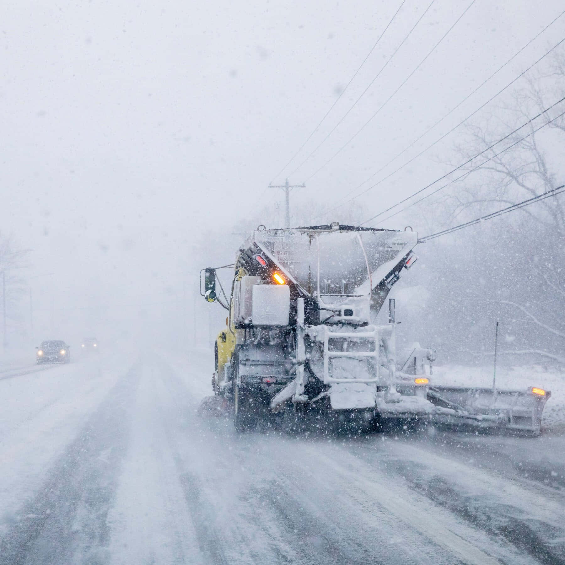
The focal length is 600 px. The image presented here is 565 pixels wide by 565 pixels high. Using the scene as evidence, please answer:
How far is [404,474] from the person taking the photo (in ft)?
21.0

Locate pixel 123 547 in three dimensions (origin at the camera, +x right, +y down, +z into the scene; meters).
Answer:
(-1.13, 1.90, 4.31)

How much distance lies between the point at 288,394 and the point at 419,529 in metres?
4.07

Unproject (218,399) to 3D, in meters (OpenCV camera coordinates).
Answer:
(-1.26, 2.29, 11.83)

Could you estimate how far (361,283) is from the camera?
9352mm

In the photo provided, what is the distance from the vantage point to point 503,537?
4.40 m

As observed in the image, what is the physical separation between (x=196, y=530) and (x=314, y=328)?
168 inches

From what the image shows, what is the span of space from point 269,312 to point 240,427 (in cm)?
198

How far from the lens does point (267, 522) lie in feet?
15.9

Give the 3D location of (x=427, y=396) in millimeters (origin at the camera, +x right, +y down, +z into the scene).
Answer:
(2116, 1668, 8781)

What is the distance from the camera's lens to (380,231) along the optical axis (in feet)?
31.1

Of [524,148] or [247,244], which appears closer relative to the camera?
[247,244]

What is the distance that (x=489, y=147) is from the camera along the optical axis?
64.9 ft

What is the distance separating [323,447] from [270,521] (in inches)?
132

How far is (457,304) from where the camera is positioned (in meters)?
25.2

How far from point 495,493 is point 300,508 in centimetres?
185

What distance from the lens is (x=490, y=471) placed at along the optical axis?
6.44 meters

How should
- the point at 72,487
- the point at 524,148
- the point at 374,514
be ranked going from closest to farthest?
the point at 374,514
the point at 72,487
the point at 524,148

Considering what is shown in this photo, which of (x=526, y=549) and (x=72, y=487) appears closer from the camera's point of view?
(x=526, y=549)

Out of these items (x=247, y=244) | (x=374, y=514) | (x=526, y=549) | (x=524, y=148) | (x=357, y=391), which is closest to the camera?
(x=526, y=549)

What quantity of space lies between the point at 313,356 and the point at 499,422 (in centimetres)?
276

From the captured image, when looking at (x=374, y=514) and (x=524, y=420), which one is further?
(x=524, y=420)

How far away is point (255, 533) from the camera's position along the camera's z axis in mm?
4594
